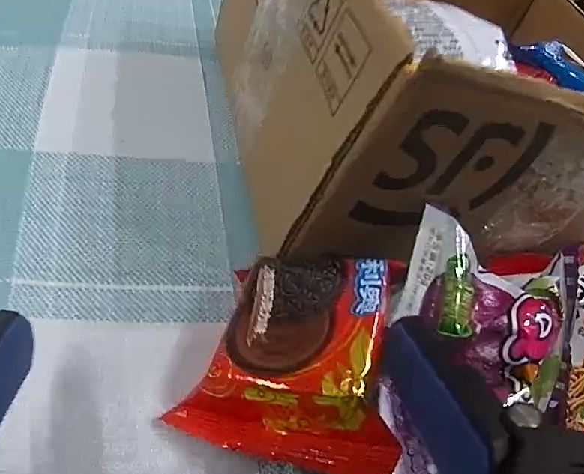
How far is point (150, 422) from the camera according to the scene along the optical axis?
15.5cm

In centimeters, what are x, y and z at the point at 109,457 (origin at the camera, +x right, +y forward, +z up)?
(-6.1, 14.2, -8.1)

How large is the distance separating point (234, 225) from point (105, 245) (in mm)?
62

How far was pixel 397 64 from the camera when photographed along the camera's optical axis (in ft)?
0.369

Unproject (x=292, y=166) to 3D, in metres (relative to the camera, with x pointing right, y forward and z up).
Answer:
(0.000, 0.172, 0.026)

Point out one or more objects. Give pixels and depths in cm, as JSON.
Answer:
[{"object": "purple candy bag", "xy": [513, 326], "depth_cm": 15.5}, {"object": "box", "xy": [341, 77], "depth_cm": 13.8}]

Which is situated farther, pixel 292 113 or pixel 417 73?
pixel 292 113

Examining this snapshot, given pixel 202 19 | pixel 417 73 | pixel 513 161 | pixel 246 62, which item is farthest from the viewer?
pixel 202 19

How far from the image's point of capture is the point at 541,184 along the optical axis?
0.173 metres

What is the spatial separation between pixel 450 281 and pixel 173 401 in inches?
4.35

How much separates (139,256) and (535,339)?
0.542 feet

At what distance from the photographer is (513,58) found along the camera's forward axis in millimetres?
215

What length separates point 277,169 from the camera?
0.185 metres

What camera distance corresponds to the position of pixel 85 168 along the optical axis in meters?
0.206

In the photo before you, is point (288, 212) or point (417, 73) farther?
point (288, 212)

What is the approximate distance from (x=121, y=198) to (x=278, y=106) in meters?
0.085

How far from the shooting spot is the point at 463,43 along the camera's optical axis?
15.4 cm

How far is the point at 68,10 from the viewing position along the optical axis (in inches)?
10.71
